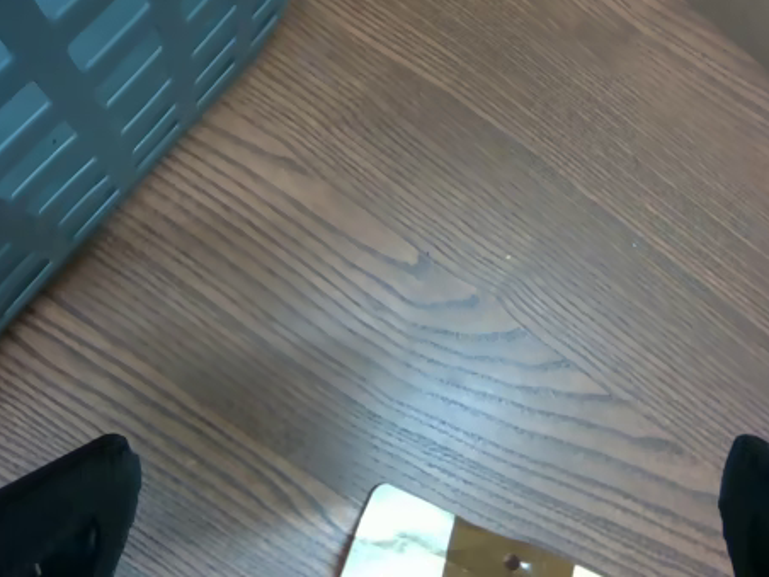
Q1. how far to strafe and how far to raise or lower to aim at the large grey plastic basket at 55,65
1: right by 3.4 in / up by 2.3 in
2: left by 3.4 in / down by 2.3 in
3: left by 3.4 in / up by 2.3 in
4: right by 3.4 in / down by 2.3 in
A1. 3

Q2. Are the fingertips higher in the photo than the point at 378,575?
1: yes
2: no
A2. 1

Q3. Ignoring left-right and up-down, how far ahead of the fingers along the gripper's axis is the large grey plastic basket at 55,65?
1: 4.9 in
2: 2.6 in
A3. 2

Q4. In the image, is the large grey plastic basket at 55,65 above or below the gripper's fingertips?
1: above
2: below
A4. 1

